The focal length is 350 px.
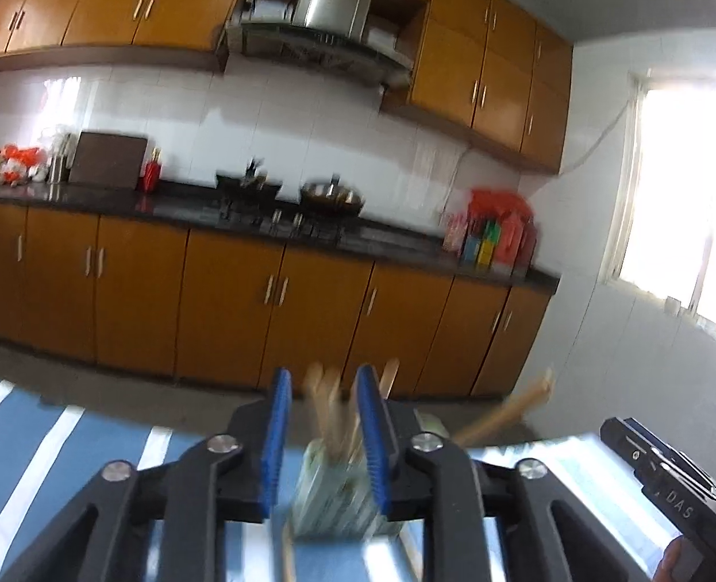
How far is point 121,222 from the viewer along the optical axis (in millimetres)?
1118

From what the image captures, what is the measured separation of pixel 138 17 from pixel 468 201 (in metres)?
2.181

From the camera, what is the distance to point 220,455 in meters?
0.072

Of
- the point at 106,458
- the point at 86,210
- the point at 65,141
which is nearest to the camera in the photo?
the point at 106,458

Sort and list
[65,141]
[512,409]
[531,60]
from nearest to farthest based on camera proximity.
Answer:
[512,409] < [65,141] < [531,60]

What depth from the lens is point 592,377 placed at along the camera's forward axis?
1552mm

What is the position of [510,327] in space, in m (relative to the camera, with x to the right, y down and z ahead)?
(0.869, 0.202, 1.869)

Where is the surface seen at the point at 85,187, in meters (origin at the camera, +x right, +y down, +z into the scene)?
(-1.371, -0.540, 1.348)

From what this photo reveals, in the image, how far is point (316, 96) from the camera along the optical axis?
1.727m

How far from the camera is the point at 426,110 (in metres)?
1.580

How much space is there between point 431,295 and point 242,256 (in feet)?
2.855

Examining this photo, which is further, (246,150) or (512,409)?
(246,150)

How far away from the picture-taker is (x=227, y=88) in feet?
5.142

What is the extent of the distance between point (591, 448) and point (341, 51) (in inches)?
66.94

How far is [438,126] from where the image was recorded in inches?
71.90

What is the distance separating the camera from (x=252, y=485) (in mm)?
68

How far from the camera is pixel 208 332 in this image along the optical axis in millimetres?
1378

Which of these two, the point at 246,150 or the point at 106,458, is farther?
the point at 246,150

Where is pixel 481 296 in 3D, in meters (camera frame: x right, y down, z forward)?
(0.636, 0.026, 1.735)

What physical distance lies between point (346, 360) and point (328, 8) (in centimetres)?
171.3

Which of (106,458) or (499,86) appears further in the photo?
(499,86)

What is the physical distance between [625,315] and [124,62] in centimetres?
289.7

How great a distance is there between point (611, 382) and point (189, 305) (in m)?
2.044
